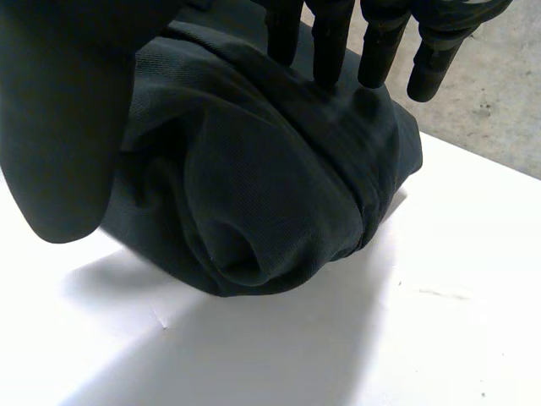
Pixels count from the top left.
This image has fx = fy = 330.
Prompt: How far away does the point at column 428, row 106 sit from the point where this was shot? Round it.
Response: 59 cm

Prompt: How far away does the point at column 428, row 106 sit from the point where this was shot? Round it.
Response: 59 cm

